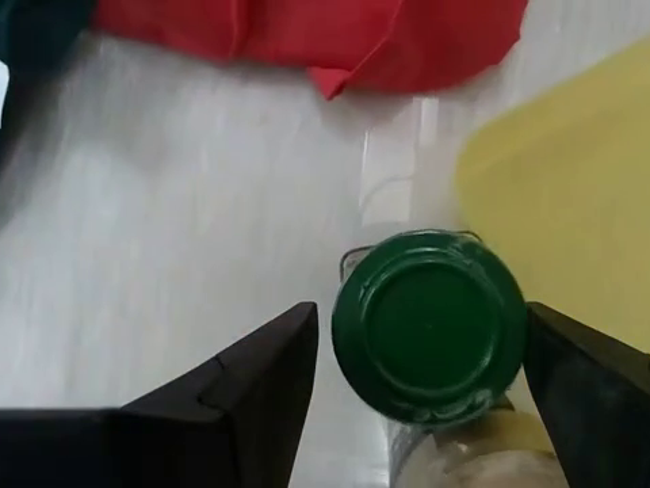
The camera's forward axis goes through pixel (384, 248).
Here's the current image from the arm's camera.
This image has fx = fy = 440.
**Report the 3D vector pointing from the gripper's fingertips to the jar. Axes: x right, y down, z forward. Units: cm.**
[0.0, -0.5, -1.5]

